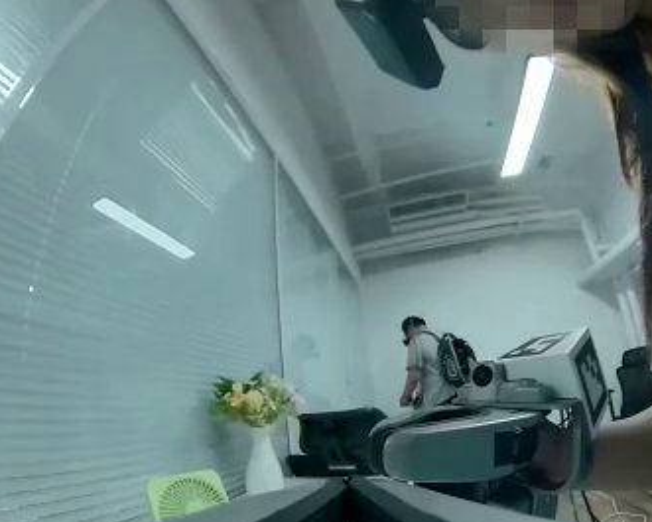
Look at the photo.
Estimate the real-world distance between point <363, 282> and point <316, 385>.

2.33 m

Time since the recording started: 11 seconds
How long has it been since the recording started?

It has been 11 seconds since the recording started.

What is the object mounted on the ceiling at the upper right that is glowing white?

It is a long, narrow ceiling light.

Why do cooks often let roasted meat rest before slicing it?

Resting helps the meat keep more of its juices when it is cut.

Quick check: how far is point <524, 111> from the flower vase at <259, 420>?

2.51 m

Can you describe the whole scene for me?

This looks like an indoor office-style room with pale walls, exposed pipes near the ceiling and large glass panels with blinds on the left. A person stands near the back wall, and there are flowers and dark chairs in the room. Gripper equipment with a black-and-white patterned box fills part of the foreground.

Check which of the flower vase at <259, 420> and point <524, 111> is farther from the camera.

Point <524, 111>

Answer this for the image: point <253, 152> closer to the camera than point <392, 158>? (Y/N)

Y

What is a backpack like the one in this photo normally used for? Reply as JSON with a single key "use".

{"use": "carrying personal belongings on the back"}

